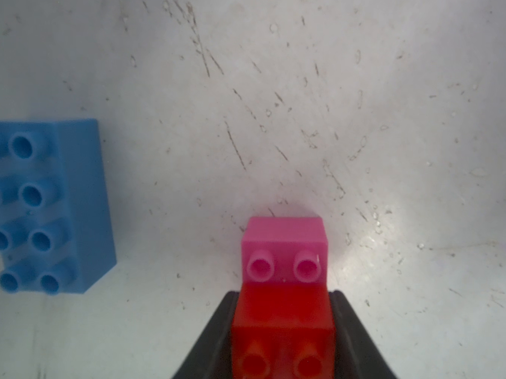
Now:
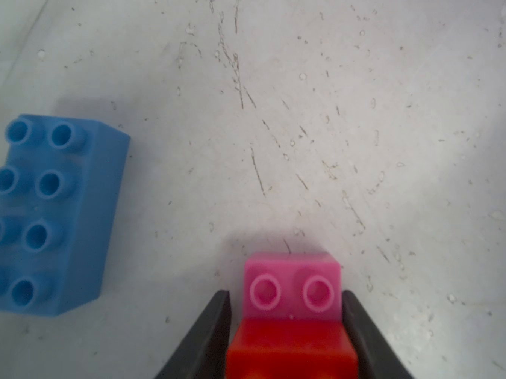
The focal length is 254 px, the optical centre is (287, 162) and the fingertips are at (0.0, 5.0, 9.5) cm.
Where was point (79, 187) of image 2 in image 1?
[62, 191]
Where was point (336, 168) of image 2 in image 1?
[316, 137]
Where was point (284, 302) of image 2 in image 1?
[277, 273]
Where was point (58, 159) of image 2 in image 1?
[30, 168]
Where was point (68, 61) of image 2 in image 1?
out of view
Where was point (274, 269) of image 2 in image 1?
[267, 246]
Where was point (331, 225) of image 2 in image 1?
[312, 192]
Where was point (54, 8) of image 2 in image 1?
out of view
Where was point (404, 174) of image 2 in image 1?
[387, 138]
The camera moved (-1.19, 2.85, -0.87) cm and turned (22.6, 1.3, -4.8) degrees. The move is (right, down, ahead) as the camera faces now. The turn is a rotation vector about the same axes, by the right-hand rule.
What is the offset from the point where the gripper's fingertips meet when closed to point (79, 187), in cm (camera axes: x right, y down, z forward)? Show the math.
Match in image 1: (62, 191)
Lens distortion: small
Corrected for the turn = (62, 191) rotated by (-22.6, -1.3, 4.8) degrees = (17, 282)
Disparity in y = 282 - 187 = 95 px
Pixels from centre = 282 - 162 = 120 px
Depth = (focal length * move down - pixels from centre * move ahead) / disparity = (254 * 2.85 - 120 * (-0.87)) / 95 = (723.9 - (-104.4)) / 95 = 828.3 / 95 = 8.7 cm
Right of the camera = (x - centre x) * depth / focal length = (79 - 287) * 8.7 / 254 = -7.1 cm
Down from the camera = (y - centre y) * depth / focal length = (187 - 162) * 8.7 / 254 = 0.9 cm
Offset = (right, down, depth) - fingertips = (-7.1, 0.9, 8.7) - (0.0, 5.0, 9.5) = (-7.1, -4.1, -0.8) cm
Between the fingers? no
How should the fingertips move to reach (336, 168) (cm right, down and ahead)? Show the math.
Match in image 1: (316, 137)
Lens distortion: small
Corrected for the turn = (316, 137) rotated by (-22.6, -1.3, 4.8) degrees = (309, 242)
Disparity in y = 242 - 168 = 74 px
Pixels from centre = 242 - 162 = 80 px
Depth = (focal length * move down - pixels from centre * move ahead) / disparity = (254 * 2.85 - 80 * (-0.87)) / 74 = (723.9 - (-69.6)) / 74 = 793.5 / 74 = 10.7 cm
Right of the camera = (x - centre x) * depth / focal length = (336 - 287) * 10.7 / 254 = 2.1 cm
Down from the camera = (y - centre y) * depth / focal length = (168 - 162) * 10.7 / 254 = 0.3 cm
Offset = (right, down, depth) - fingertips = (2.1, 0.3, 10.7) - (0.0, 5.0, 9.5) = (2.1, -4.7, 1.2) cm
Between the fingers? no
